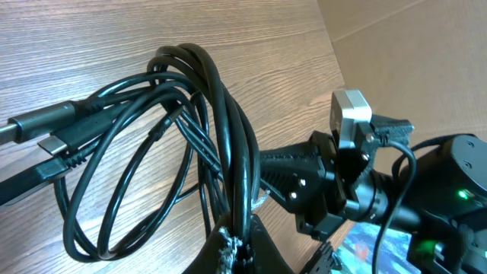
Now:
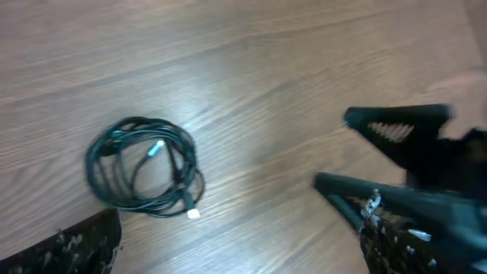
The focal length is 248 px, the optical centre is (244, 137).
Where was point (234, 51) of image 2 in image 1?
[147, 63]
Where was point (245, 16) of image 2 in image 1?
[157, 30]
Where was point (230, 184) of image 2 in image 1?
[148, 196]
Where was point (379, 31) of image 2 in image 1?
[274, 53]
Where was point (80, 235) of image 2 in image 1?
on the gripper
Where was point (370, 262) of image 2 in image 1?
on the gripper
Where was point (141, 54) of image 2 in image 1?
[37, 60]
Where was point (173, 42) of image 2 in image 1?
[77, 49]
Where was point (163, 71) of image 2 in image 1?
[66, 81]
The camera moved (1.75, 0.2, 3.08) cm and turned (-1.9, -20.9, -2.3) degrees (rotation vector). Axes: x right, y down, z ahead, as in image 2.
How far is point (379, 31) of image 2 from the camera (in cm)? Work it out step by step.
In image 1: (274, 53)
Lens distortion: small
With the camera's turn undone = (274, 53) rotated by (1.9, 20.9, 2.3) degrees = (380, 36)
Shift in y = 36 - 31 = 5 px, too small to triangulate
Estimated depth ≈ 56.3 cm
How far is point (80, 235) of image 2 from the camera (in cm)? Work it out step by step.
In image 1: it moves with the camera, so can't triangulate
Estimated depth ≈ 7.3 cm
